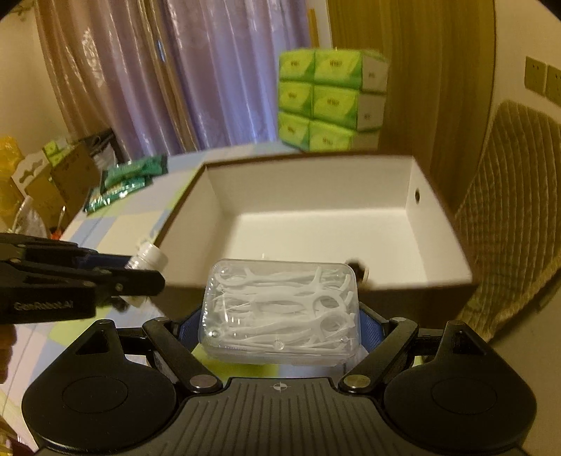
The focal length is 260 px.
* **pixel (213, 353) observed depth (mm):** 114
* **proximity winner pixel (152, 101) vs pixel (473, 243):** pixel (473, 243)
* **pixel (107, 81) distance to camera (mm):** 1191
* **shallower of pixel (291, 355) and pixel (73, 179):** pixel (291, 355)
